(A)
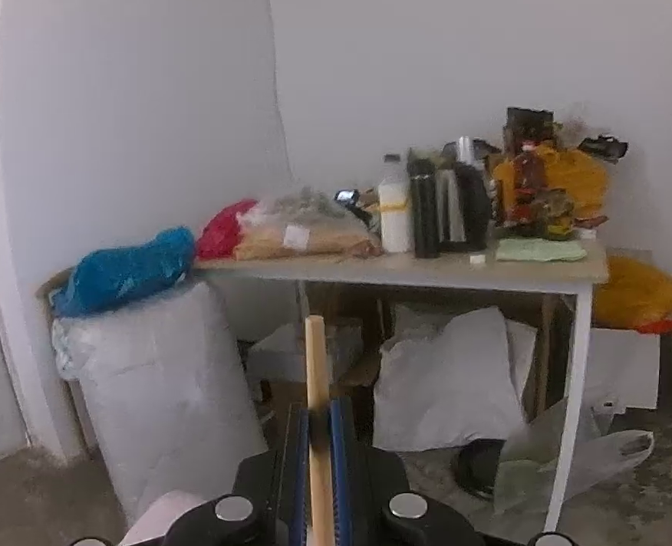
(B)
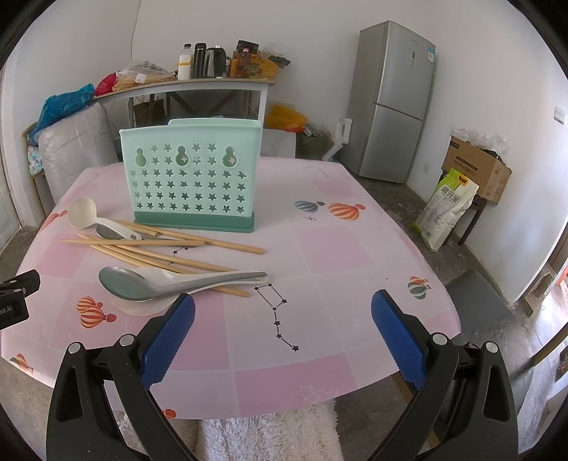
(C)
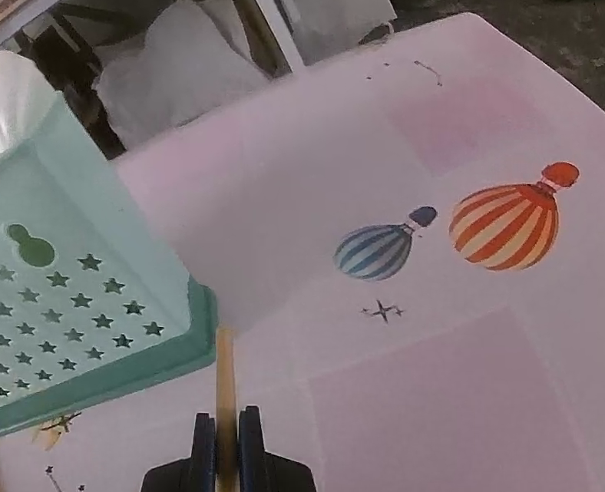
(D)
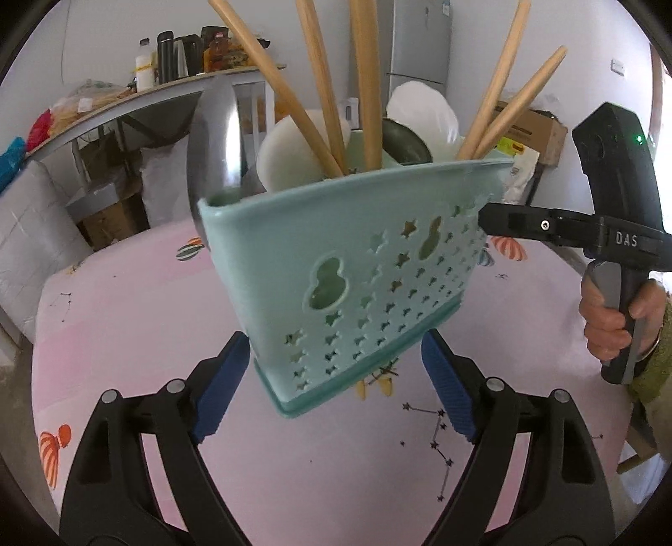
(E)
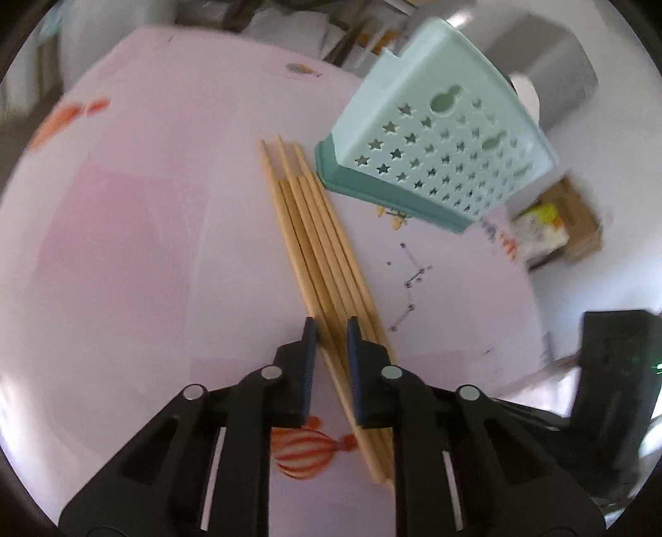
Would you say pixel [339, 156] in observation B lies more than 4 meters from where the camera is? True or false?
False.
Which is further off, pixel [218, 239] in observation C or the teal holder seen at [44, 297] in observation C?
Pixel [218, 239] in observation C.
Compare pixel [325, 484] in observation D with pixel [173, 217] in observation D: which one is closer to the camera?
Pixel [325, 484] in observation D.
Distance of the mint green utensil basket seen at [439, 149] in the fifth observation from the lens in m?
0.16 meters.
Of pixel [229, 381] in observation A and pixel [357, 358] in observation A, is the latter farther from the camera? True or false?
True.
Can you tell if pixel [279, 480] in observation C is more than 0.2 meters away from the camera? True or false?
False.
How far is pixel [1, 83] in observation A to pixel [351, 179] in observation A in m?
1.76 meters.
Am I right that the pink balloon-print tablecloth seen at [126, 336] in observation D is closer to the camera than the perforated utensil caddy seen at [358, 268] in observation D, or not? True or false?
False.
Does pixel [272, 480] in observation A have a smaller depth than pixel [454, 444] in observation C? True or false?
True.
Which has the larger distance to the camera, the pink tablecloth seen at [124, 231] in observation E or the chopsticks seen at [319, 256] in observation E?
The chopsticks.
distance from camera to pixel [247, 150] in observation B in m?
0.23 meters.
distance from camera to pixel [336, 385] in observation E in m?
0.12 meters.
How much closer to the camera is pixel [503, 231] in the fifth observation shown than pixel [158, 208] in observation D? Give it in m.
0.69 meters.
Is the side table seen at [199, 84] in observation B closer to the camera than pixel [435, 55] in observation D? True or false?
True.
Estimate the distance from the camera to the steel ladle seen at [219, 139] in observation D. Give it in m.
0.06 meters.
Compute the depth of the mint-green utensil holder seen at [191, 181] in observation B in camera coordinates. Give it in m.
0.25 meters.
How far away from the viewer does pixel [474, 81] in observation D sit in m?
1.42 meters.
